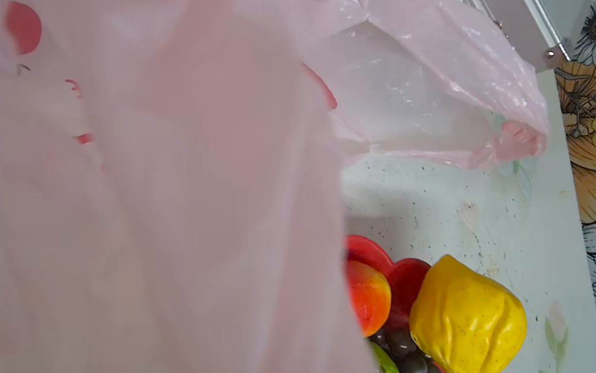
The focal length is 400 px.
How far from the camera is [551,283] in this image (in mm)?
551

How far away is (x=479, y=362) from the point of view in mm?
282

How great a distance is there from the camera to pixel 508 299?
27.8cm

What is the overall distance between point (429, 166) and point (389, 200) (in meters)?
0.074

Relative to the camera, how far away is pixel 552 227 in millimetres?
575

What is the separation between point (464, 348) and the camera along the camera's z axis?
0.920ft

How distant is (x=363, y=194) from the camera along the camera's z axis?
37.6 cm

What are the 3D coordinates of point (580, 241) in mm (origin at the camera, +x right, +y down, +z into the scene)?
(423, 72, 618)

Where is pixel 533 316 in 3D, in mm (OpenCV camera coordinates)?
(287, 144, 514)

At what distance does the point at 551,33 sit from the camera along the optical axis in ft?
0.933

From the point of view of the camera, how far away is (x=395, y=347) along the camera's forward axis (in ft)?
1.021

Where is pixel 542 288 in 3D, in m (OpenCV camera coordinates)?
(0.311, 0.117, 0.533)

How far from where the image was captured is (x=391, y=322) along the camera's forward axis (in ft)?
1.052
